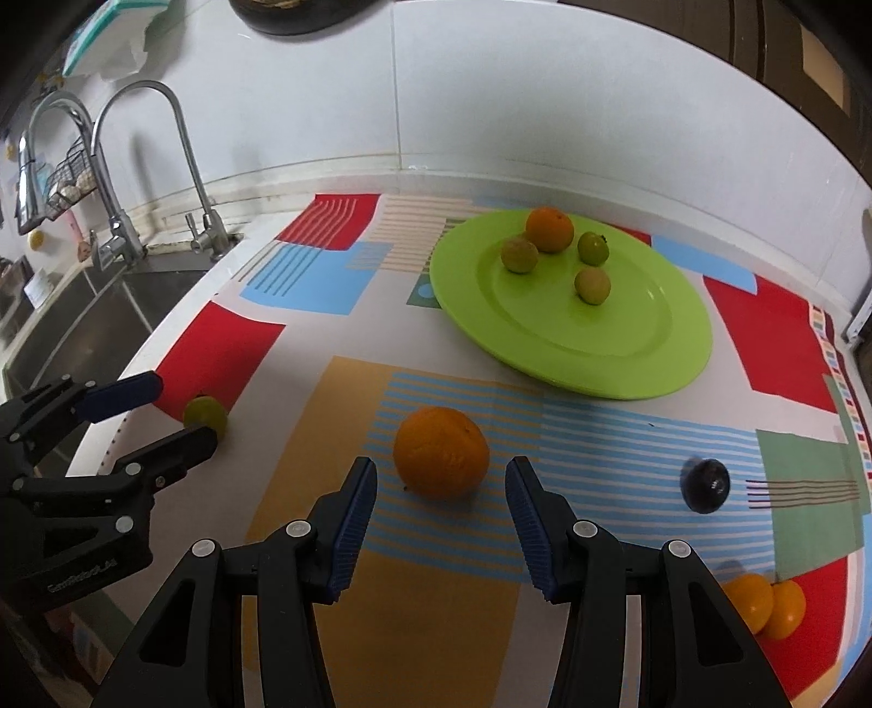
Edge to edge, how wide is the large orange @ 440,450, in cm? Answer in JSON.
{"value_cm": 3.9}
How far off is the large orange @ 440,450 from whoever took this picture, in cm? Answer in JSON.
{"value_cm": 12.4}
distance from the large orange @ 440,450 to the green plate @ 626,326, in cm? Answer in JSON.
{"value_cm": 16.5}
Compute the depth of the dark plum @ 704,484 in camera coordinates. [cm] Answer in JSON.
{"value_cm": 12.0}
